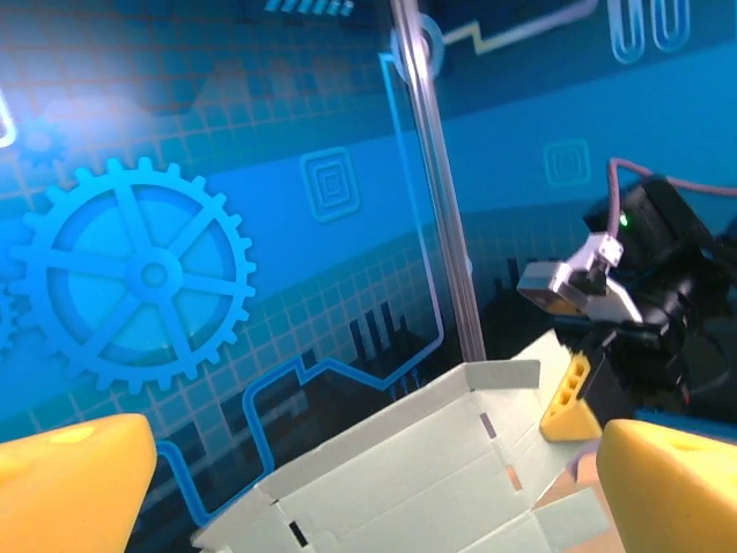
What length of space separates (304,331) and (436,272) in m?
0.367

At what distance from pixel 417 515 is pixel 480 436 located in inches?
2.68

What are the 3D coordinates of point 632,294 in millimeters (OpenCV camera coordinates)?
(211, 14, 357)

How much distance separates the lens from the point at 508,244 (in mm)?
914

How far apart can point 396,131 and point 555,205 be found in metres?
0.332

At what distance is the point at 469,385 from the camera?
308mm

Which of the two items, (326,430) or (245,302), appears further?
(326,430)

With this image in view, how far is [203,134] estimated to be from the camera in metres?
0.605

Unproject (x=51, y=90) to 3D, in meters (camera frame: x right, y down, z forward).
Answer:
(-0.343, -0.201, 0.482)

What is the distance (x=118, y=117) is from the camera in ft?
1.737

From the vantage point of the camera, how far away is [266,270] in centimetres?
67.8

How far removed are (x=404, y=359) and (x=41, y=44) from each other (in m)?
0.729

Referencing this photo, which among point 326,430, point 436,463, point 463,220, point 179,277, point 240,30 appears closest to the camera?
point 436,463

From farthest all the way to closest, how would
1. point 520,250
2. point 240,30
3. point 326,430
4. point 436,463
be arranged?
point 520,250 > point 326,430 > point 240,30 > point 436,463

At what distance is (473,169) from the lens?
35.57 inches

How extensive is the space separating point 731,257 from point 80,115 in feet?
2.122

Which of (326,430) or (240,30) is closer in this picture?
(240,30)

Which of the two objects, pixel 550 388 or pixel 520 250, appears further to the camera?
pixel 520 250

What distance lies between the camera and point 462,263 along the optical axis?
986 millimetres

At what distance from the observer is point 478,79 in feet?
2.720

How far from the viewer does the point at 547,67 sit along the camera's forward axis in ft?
2.446

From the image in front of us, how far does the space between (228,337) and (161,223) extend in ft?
0.584

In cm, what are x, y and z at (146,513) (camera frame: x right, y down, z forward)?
(-27.6, 29.4, 55.3)
